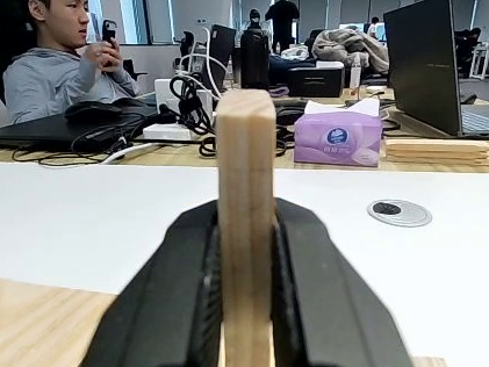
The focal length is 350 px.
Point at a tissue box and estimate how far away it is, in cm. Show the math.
Location: (331, 136)
Endpoints: (295, 130), (381, 134)
Size in pixels = √((381 - 295)² + (134 - 130)²) = 86 px
Actual size ≈ 11.5 cm
Depth = focal length × actual size / size in pixels = 350 × 11.5 / 86 = 46.8 cm
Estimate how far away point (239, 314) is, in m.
0.088
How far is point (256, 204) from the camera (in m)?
0.078
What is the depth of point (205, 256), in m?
0.073
